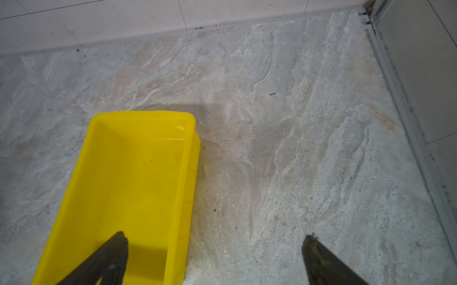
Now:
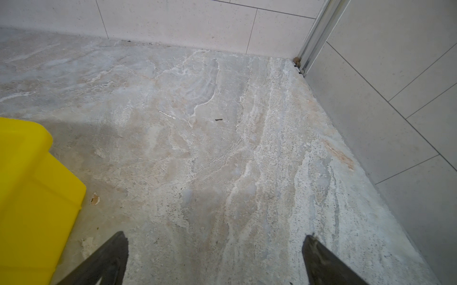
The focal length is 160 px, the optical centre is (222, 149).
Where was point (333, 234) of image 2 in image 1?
[351, 176]
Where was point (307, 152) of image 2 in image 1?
[347, 117]
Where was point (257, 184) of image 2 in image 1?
[297, 142]
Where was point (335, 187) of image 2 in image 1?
[366, 145]
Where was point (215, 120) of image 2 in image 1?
[269, 95]
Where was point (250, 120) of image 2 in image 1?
[298, 92]
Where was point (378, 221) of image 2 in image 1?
[400, 172]
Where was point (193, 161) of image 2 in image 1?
[254, 126]
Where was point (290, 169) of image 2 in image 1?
[327, 131]
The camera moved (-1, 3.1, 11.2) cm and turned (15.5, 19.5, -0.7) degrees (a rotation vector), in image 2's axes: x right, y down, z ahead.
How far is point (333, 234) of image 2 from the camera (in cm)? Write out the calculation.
In image 1: (351, 176)
Lens distortion: small, but non-square pixels can throw off triangulation
Estimated depth ≈ 17.3 cm
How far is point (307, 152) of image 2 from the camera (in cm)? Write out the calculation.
In image 1: (347, 117)
Lens distortion: small
With the camera's turn undone = (347, 117) rotated by (-15.5, -19.5, 0.7) degrees = (274, 164)
Parallax in x = 274 − 307 = -33 px
Pixels from centre = 274 − 222 = 52 px
Depth = (focal length × move right − pixels from centre × move ahead) / parallax = (160 × (-1) − 52 × 11.2) / (-33) = (-160 − 582.4) / (-33) = -742.4 / (-33) = 22.5 cm
